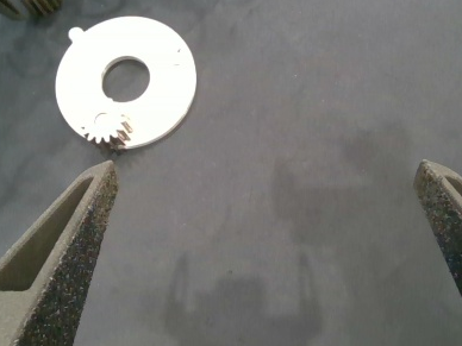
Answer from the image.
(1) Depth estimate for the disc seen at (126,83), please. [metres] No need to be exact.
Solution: 0.38m.
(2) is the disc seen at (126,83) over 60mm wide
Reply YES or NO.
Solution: YES.
